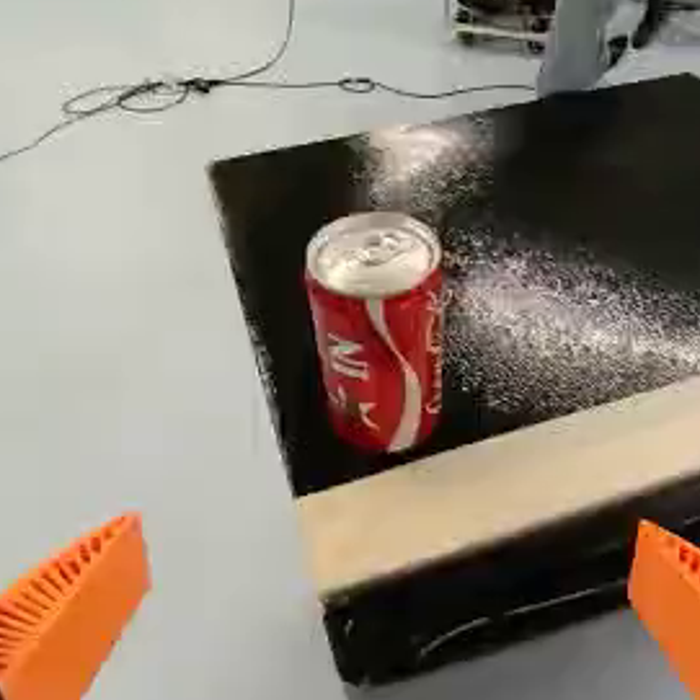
The red can located at (x=375, y=334) has a width of 55 mm.
Taking depth into account, the red can located at (x=375, y=334) and the pale strip located at (x=680, y=448) are 164 mm apart.
The red can located at (x=375, y=334) is at a depth of 266 mm.
The longest measurement of the red can located at (x=375, y=334) is around 114 mm.
